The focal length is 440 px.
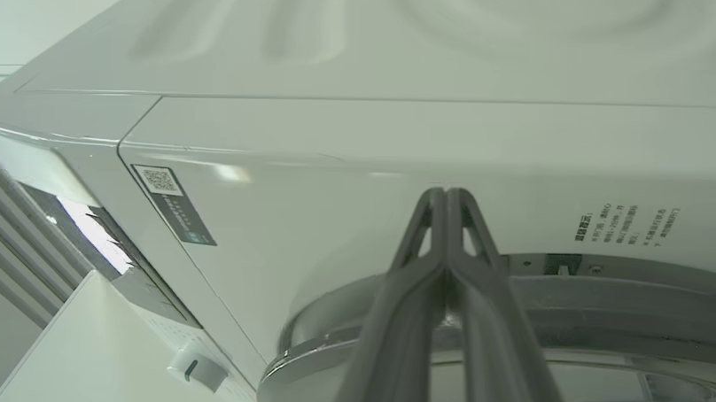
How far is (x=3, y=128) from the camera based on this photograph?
0.807ft

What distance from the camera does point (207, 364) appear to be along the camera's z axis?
40.7 cm

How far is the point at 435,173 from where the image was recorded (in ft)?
0.625

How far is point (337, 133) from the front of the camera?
0.681 feet

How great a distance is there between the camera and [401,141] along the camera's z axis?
0.199 m

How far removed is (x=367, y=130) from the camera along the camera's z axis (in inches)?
8.11
